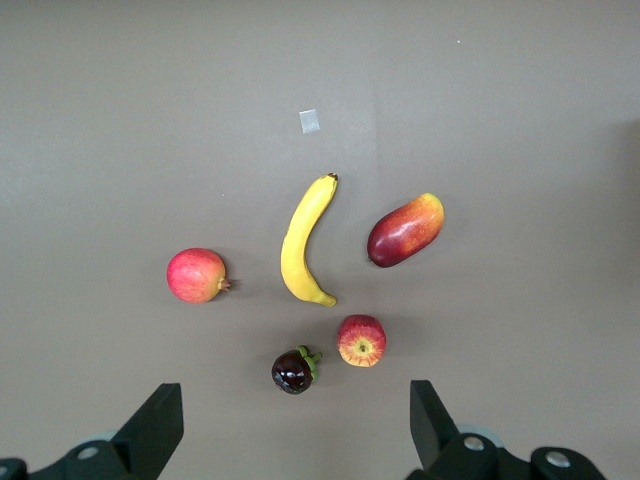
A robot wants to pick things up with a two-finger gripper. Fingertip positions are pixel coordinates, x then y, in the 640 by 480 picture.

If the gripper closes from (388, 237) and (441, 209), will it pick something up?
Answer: No

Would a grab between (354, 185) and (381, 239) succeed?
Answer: No

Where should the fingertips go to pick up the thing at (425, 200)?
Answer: [[387, 205], [420, 255]]

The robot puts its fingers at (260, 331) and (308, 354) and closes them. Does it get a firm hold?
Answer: No

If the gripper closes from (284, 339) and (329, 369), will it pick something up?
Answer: No

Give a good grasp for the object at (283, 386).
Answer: [[266, 361], [323, 375]]

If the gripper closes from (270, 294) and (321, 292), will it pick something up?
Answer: No

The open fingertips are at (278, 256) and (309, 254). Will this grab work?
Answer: Yes

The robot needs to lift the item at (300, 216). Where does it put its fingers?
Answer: [[278, 240], [316, 240]]

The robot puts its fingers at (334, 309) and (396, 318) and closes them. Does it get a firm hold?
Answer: No

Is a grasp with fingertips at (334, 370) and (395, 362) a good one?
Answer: No

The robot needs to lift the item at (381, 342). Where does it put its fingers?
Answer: [[330, 341], [392, 334]]

